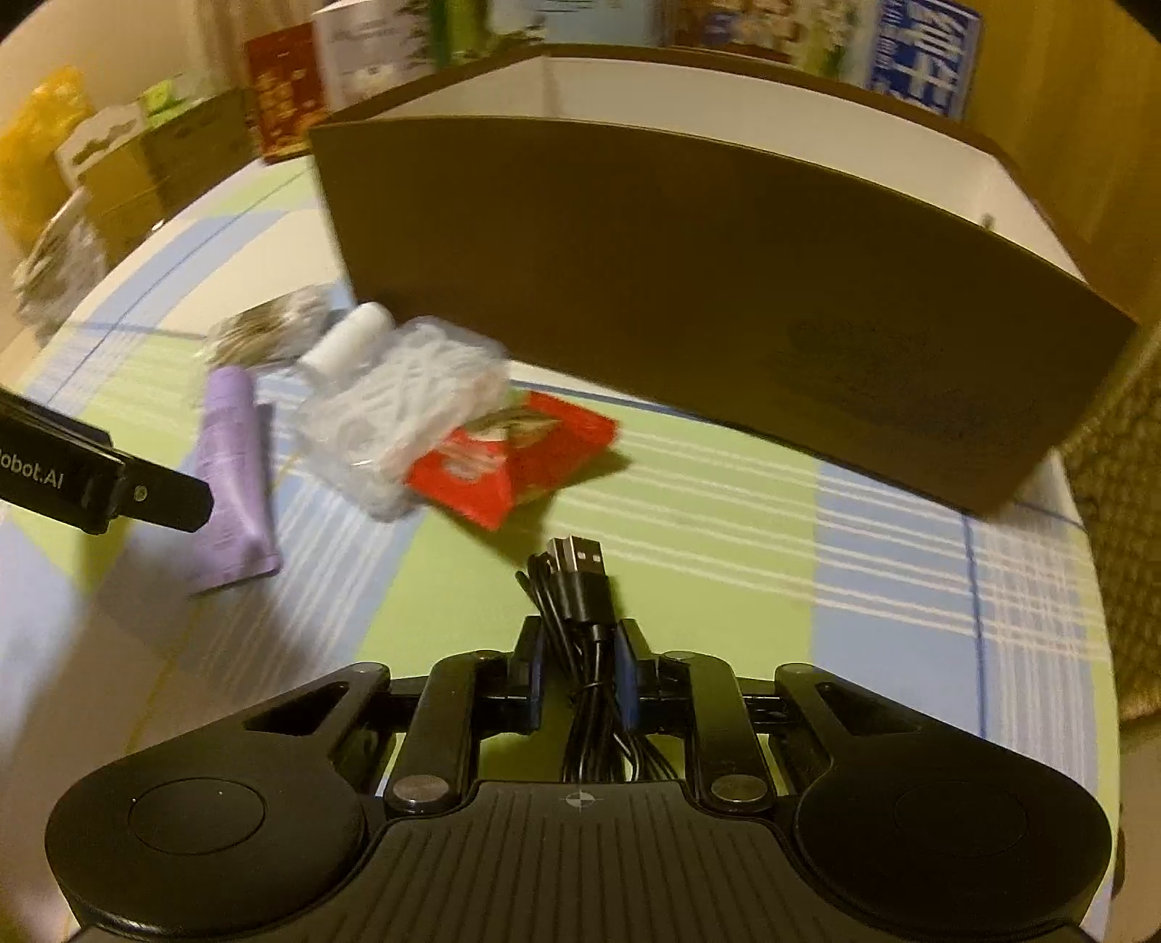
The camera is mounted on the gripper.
Taking the red packet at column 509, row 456 as reference, the brown box at column 800, row 260 appears on the right side in the photo.
The answer for where the brown box at column 800, row 260 is vertically in the image relative to the red packet is up.
